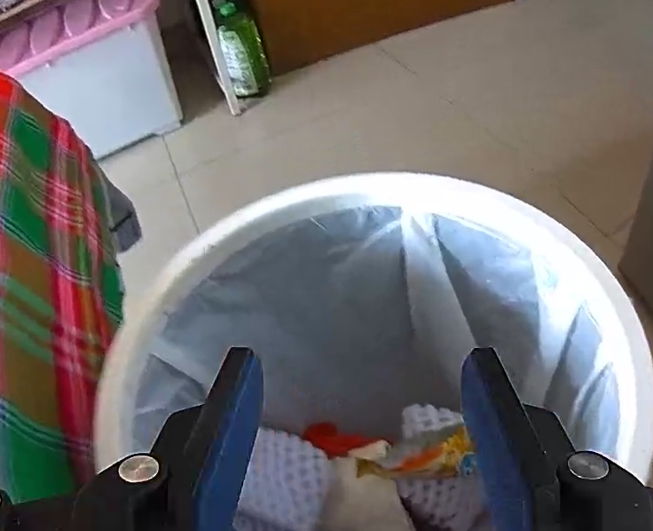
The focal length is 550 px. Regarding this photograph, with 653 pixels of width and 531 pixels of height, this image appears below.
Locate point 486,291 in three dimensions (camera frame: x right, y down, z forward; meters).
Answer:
(0.091, 0.015, 0.302)

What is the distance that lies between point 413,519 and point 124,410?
0.588 feet

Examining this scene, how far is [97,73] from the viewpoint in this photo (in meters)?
1.015

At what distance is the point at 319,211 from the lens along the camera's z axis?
0.299m

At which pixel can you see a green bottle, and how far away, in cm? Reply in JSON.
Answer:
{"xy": [242, 47], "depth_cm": 113.2}

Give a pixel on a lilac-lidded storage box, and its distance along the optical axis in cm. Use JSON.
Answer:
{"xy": [76, 47], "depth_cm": 95.2}

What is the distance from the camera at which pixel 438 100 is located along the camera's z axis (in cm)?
113.7

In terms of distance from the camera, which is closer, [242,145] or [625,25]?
[242,145]

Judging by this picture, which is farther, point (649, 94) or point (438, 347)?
point (649, 94)

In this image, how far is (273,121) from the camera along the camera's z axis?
1.175m

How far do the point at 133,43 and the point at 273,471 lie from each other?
98.5 cm

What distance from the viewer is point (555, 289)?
0.253 metres

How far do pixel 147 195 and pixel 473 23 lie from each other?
96.0 centimetres

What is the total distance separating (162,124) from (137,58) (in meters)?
0.186

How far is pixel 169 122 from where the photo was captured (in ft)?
3.878

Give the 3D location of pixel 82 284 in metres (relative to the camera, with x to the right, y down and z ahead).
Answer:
(-0.169, 0.015, 0.352)

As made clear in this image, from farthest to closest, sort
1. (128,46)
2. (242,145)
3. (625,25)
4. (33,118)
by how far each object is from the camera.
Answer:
(625,25) → (242,145) → (128,46) → (33,118)

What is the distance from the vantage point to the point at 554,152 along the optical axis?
3.225ft

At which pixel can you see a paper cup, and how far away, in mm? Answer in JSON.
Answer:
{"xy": [370, 504], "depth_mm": 287}

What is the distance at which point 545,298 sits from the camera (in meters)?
0.264
